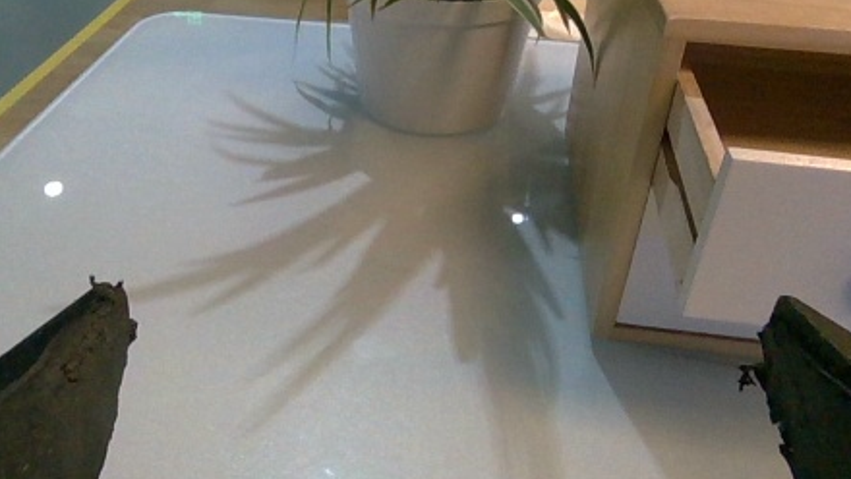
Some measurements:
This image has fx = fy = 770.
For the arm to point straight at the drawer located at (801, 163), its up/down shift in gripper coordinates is 6.9 centimeters down.
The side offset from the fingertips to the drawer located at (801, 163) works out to 14.5 centimeters to the right.
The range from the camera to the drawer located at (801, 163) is 27.2 centimeters.
